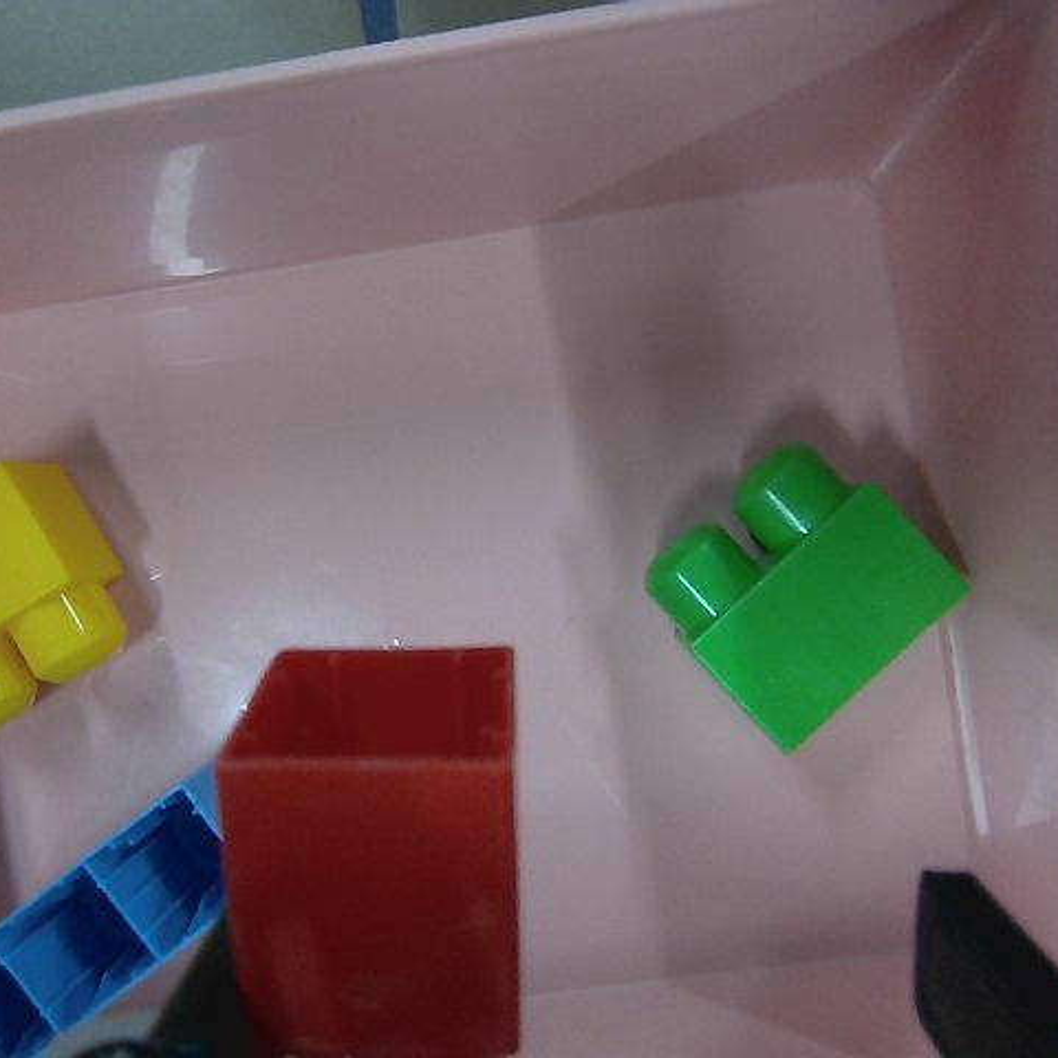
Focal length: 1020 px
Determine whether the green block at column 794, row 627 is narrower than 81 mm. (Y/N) Y
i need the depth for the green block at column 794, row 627 26.0 cm
